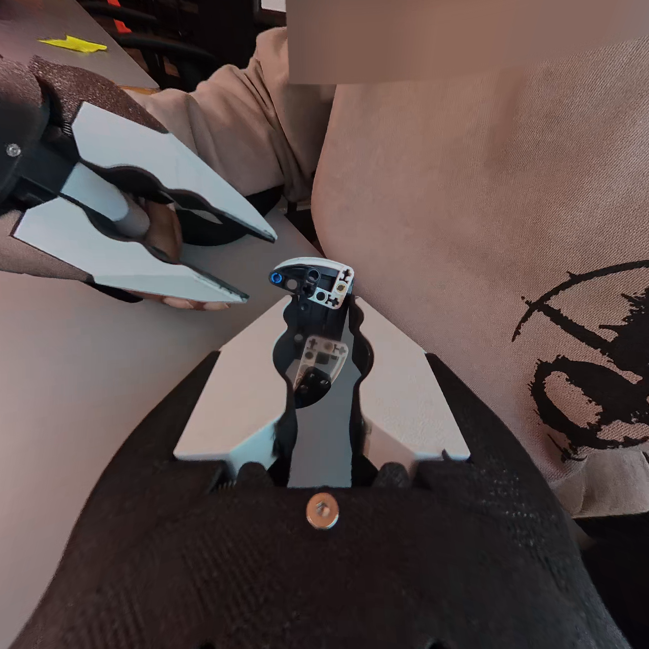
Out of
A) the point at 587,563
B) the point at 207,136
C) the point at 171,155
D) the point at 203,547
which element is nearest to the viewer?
the point at 203,547

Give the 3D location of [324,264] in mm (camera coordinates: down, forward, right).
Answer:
(-31, 141, 0)

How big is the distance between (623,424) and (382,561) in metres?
0.180

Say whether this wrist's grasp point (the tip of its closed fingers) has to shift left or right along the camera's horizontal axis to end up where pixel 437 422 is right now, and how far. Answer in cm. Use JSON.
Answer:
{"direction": "right", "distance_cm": 2.9}

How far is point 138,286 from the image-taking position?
4.78 inches

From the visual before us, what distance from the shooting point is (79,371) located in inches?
6.59

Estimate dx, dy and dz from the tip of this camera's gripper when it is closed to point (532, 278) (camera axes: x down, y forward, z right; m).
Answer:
(-0.016, 0.025, 0.135)

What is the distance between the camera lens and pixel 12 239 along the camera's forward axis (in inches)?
4.63

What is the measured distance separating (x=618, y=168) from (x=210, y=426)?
8.65 inches

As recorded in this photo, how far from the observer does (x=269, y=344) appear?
0.098m

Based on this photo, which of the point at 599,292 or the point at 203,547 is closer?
the point at 203,547

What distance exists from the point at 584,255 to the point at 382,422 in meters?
0.174

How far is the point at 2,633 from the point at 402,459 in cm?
16.4

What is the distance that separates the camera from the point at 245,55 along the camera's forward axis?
0.813 m

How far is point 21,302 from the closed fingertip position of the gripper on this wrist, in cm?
21.4

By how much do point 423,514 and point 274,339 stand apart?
0.069 m

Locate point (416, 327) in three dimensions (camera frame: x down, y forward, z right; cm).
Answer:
(0.3, 21.2, 7.2)

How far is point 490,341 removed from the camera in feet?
0.636

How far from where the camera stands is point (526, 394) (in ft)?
0.598

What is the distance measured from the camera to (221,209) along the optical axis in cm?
12.1

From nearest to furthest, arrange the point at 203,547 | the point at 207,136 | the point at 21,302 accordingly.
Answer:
the point at 203,547
the point at 21,302
the point at 207,136

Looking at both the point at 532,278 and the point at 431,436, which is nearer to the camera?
the point at 431,436

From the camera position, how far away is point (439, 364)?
0.090 m

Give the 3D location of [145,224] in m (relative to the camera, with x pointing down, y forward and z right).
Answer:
(-0.063, 0.172, -0.113)

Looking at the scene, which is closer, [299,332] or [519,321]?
[299,332]

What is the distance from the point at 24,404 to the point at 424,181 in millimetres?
295

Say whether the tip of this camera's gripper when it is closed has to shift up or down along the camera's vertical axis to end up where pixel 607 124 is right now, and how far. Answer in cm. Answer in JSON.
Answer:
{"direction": "up", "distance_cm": 8.7}
